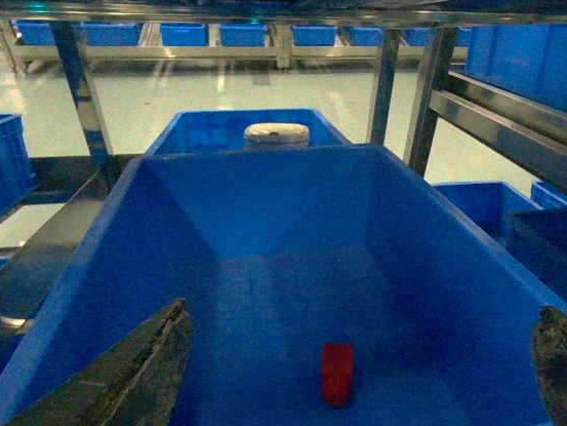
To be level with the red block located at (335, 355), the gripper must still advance 214 mm.
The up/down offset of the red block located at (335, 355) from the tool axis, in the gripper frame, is 256 mm down.
